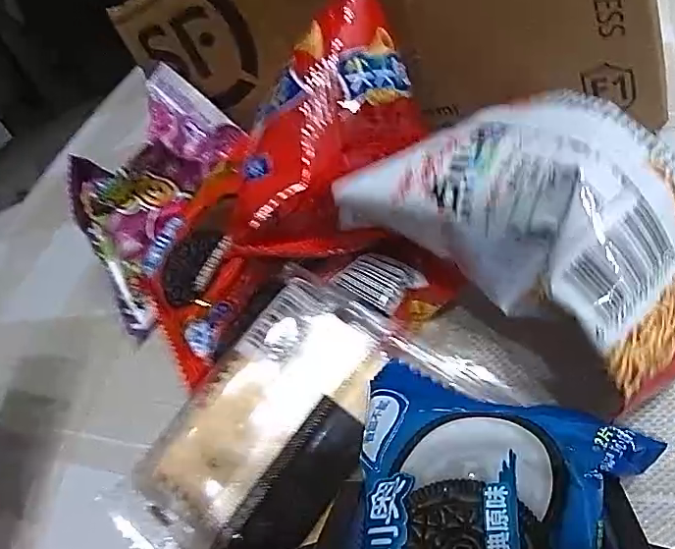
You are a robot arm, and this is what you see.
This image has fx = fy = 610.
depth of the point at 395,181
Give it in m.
0.157 meters, roughly.

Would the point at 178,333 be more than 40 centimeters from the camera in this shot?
Nope

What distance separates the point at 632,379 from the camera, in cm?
12.3 centimeters.

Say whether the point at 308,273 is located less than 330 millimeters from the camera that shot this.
Yep

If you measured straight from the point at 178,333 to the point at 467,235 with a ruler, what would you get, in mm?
Somewhere around 126 millimeters.

